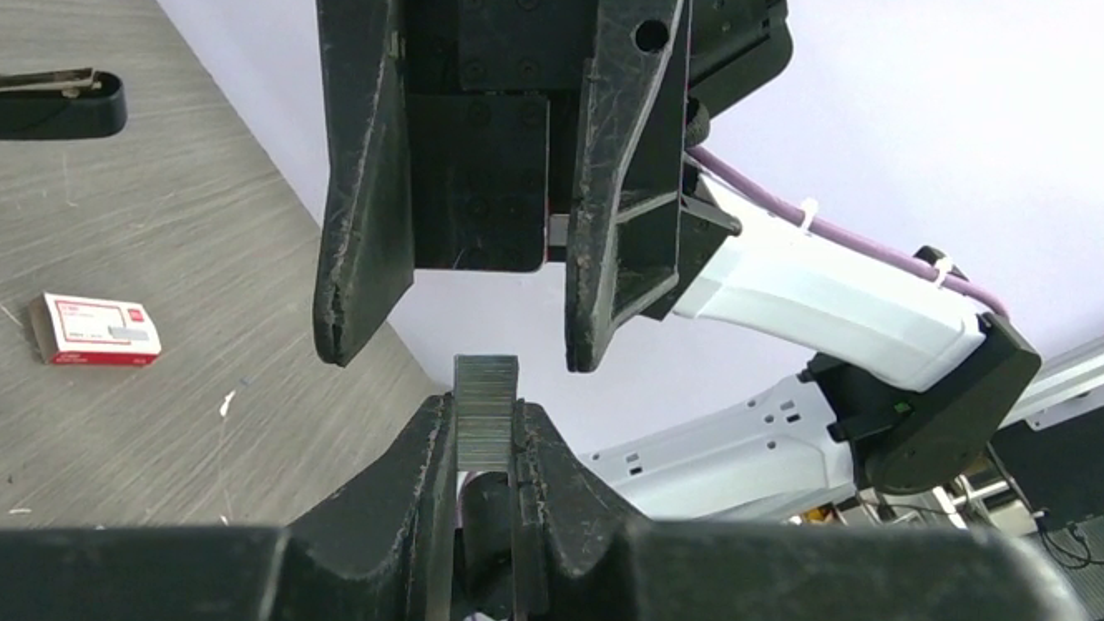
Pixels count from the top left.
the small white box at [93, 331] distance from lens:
414 millimeters
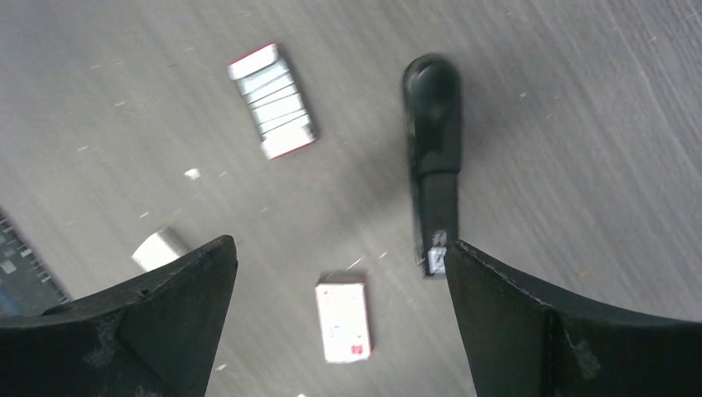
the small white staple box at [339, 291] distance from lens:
280 millimeters
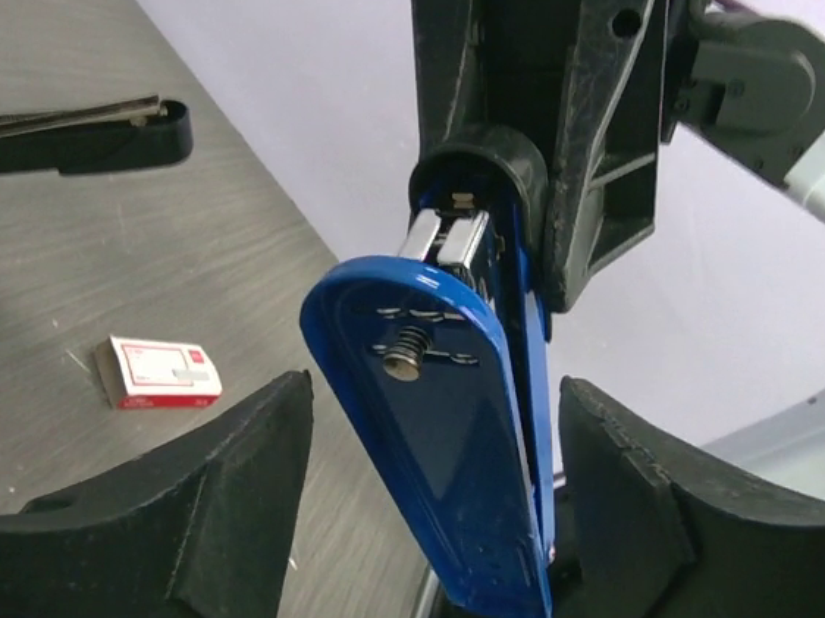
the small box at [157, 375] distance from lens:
361 millimeters
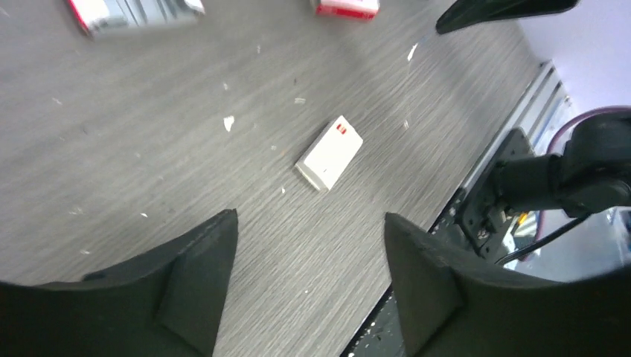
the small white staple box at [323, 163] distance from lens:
248 millimeters
